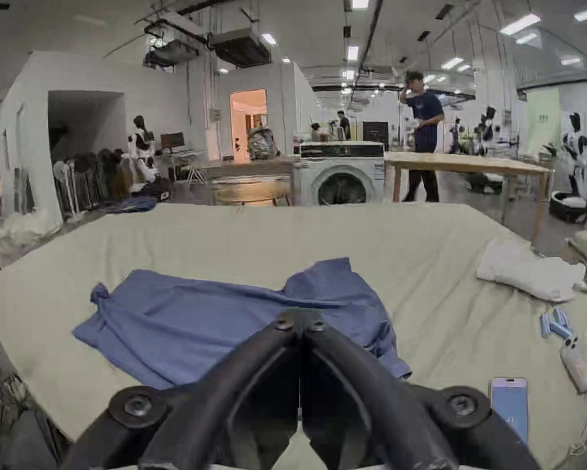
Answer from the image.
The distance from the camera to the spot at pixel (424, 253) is 62cm.
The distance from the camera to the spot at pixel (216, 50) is 419cm.
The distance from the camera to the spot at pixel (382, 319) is 41cm.
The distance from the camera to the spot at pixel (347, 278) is 53cm.
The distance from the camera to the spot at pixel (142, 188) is 337cm.
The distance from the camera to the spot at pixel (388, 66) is 630cm.
